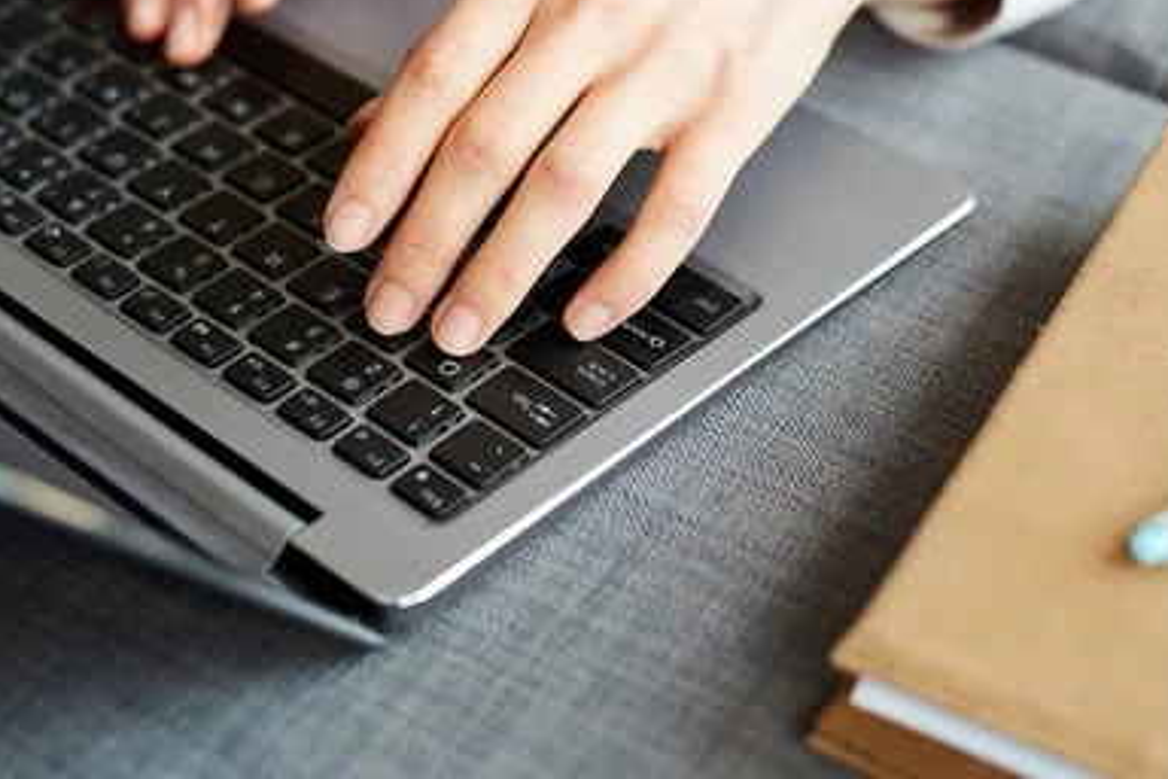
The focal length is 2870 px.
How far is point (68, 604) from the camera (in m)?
0.57
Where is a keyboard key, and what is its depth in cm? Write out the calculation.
Pixel: (576, 366)
Endpoints: (518, 342), (631, 387)
Apparent size = √((631 - 518)² + (387 - 342)²) = 122 px
True size ≈ 2.6 cm
Depth = focal length × true size / apparent size = 2870 × 2.6 / 122 = 61.2 cm
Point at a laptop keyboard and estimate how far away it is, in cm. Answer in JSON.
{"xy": [162, 187], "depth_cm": 65.9}
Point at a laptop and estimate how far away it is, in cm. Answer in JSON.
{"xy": [126, 238], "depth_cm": 64.3}
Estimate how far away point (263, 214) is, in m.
0.65
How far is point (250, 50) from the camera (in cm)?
71.3
